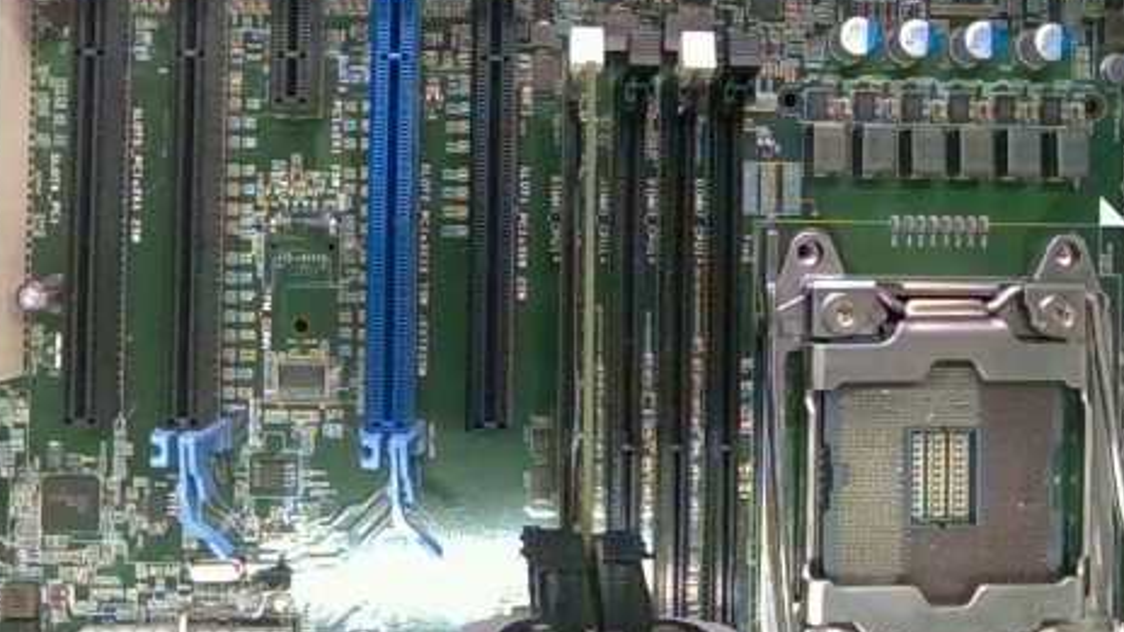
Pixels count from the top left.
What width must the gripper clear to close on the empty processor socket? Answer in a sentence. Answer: The width of the empty processor socket is 1.9 inches.
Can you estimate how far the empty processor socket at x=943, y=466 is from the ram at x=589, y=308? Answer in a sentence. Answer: A straight line from the ram to the empty processor socket would be 3.3 inches long.
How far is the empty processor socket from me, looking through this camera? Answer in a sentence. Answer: Seen from the camera, the empty processor socket lies at a depth of 7.9 inches.
